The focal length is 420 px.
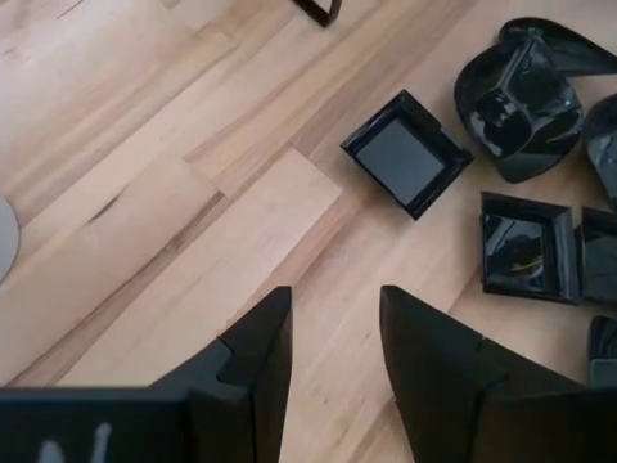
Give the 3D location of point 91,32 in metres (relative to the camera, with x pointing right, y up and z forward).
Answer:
(-0.132, 0.121, 0.250)

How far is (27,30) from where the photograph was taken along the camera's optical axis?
0.796ft

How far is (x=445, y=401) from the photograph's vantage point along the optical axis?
0.069m

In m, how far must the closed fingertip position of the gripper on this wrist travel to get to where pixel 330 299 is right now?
0.125

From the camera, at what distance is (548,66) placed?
0.280 metres

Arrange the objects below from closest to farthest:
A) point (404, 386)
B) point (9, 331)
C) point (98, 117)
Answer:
point (404, 386) → point (9, 331) → point (98, 117)

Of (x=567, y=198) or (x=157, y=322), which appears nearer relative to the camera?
(x=157, y=322)

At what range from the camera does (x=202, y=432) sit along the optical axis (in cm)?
4.0

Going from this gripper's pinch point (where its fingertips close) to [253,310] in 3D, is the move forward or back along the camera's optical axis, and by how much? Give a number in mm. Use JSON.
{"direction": "back", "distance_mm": 21}

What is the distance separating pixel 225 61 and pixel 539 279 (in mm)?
234

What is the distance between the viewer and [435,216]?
0.851ft

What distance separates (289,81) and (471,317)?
0.600 feet

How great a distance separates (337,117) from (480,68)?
3.91 inches

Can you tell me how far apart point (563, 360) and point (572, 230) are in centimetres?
8.0

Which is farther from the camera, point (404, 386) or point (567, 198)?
point (567, 198)

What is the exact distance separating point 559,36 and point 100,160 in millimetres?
324

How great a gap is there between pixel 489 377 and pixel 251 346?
0.038 metres

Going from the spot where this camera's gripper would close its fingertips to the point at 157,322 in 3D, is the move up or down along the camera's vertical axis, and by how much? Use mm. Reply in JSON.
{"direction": "down", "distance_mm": 27}

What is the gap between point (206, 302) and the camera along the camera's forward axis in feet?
0.721

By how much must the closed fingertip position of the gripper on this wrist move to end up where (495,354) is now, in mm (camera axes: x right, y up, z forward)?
(22, 0, -42)

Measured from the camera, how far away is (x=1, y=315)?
200 millimetres

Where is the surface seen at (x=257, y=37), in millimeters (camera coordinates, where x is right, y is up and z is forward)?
(-33, 126, 271)

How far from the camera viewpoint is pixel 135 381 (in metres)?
0.203

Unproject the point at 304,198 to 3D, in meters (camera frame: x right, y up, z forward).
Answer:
(-0.003, 0.019, 0.246)

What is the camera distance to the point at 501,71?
27.3 centimetres

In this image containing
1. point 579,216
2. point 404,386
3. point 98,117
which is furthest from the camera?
point 579,216

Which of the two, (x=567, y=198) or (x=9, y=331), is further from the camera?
(x=567, y=198)
